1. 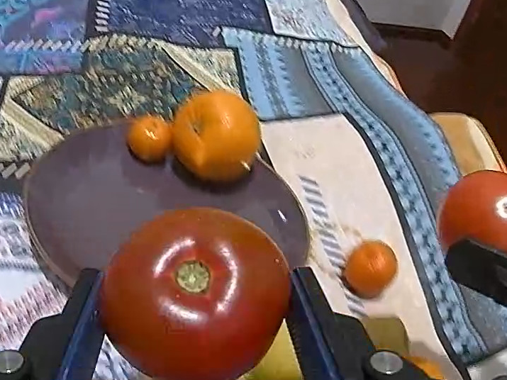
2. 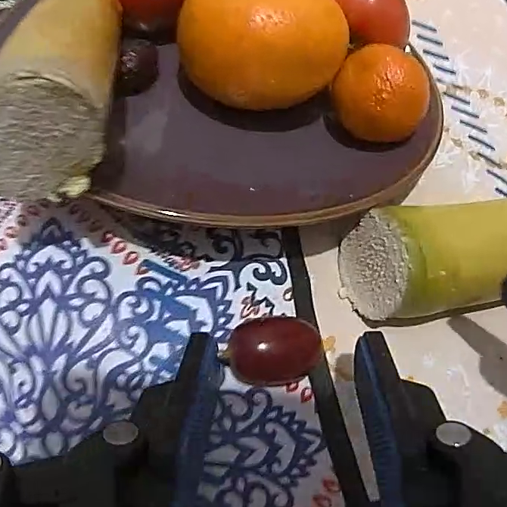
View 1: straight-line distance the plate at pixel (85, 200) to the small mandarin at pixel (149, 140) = 70 millimetres
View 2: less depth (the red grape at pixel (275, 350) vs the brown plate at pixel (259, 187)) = The red grape
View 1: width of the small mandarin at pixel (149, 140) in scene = 36 millimetres
